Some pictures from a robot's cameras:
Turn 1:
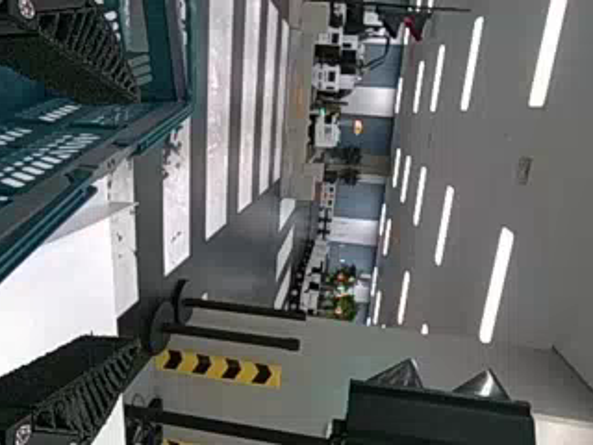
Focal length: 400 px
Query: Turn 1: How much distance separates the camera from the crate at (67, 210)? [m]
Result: 0.23 meters
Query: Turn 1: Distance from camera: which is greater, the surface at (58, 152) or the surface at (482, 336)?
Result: the surface at (482, 336)
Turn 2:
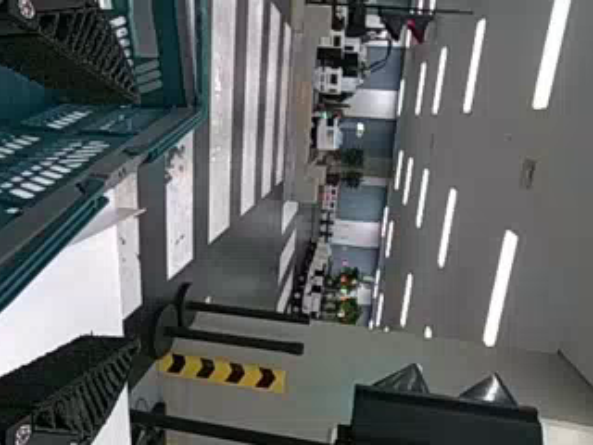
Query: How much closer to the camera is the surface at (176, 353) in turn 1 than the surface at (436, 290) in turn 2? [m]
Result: 4.08 meters
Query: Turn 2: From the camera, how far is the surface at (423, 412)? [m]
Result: 1.60 meters
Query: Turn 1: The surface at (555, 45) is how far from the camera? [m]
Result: 3.39 meters
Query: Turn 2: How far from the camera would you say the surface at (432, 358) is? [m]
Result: 2.74 meters
